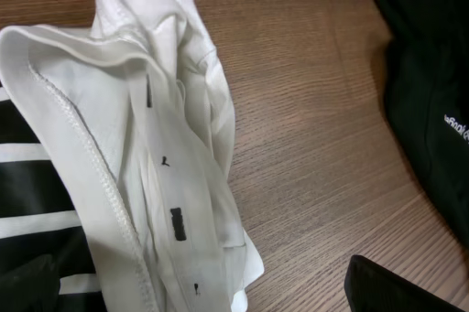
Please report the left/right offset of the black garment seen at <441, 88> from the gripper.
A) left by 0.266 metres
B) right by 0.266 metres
B) right by 0.266 metres
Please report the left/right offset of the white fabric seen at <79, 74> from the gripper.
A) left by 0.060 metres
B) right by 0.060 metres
A) left by 0.060 metres
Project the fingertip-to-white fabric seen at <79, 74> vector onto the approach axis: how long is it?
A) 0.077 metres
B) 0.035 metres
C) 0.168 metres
A) 0.077 metres
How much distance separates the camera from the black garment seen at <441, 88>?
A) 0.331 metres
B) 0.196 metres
A) 0.331 metres
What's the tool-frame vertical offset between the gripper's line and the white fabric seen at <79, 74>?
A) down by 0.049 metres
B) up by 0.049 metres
B) up by 0.049 metres
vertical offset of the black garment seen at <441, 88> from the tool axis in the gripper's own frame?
up by 0.005 metres
